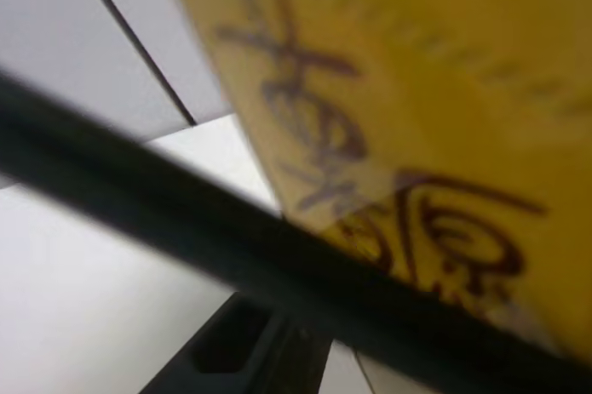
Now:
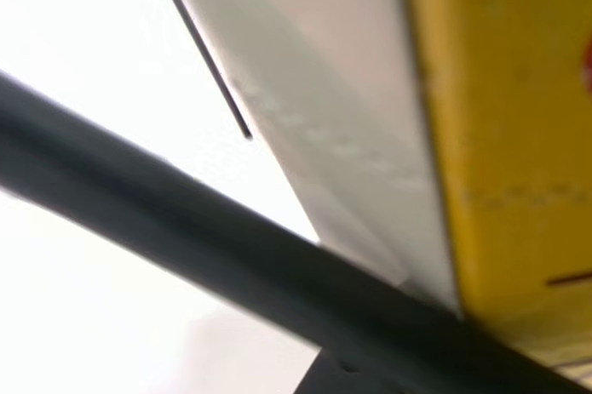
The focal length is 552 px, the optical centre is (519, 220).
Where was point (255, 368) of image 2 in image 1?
hidden
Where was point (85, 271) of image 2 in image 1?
[17, 265]
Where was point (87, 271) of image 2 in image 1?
[19, 266]
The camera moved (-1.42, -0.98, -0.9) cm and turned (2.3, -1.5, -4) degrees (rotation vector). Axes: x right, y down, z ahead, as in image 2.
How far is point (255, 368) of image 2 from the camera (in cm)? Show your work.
Match in image 1: hidden, so can't triangulate
Depth by eye ≈ 23.9 cm
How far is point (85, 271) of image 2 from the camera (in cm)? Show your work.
Match in image 1: (17, 265)
Lens distortion: too large to triangulate
Depth by eye ≈ 26.6 cm
